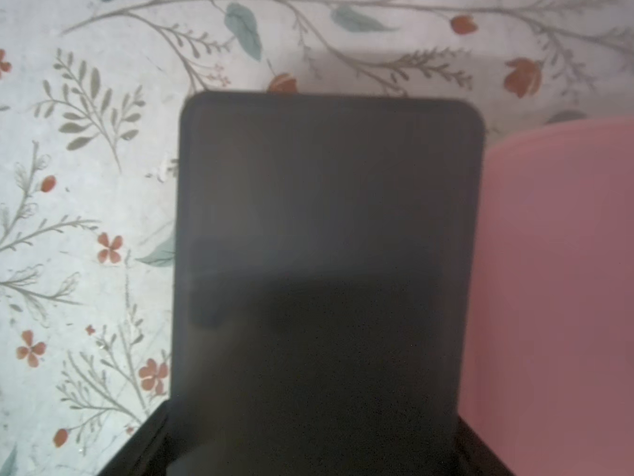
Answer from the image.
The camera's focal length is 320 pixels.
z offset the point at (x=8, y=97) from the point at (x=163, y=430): 5.6cm
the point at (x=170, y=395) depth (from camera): 7.2cm
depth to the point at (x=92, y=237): 12.4cm
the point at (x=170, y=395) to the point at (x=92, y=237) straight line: 8.5cm
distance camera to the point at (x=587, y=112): 10.0cm
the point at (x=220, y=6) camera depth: 11.8cm
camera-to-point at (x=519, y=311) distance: 10.0cm
